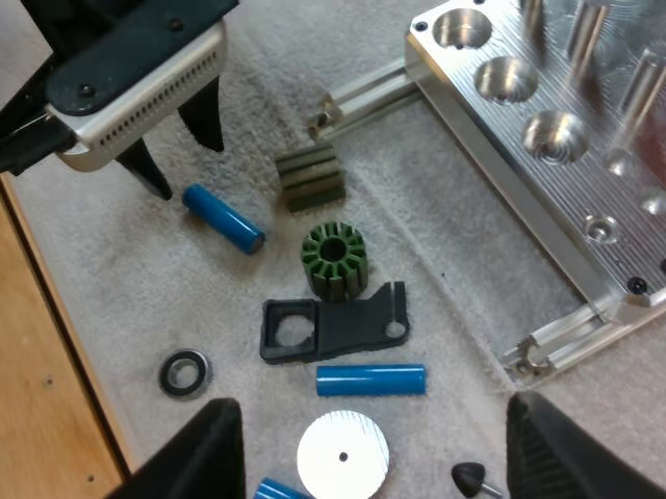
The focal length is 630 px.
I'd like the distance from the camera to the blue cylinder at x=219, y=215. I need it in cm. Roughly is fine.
42 cm.

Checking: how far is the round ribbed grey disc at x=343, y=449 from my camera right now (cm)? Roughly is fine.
Roughly 34 cm.

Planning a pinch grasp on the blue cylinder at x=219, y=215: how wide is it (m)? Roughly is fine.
I'd estimate 0.02 m.

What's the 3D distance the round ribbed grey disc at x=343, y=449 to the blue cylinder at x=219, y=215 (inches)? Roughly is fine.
Approximately 7 in.

